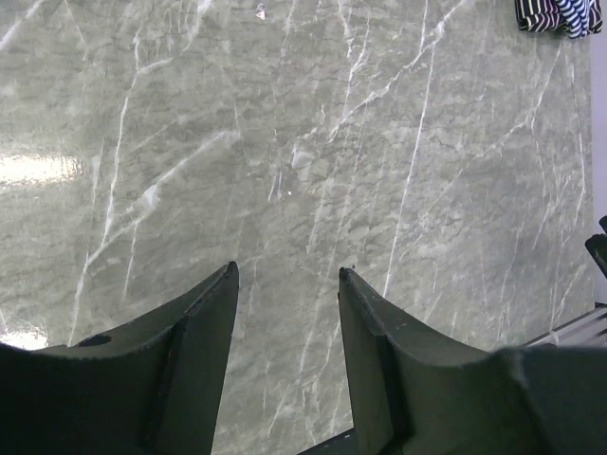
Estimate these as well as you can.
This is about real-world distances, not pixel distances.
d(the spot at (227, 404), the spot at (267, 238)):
15.0 cm.
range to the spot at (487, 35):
47.8 cm.
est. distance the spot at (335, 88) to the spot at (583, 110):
50.0 cm.
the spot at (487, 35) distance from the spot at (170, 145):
43.6 cm.
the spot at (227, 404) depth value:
32.3 cm.
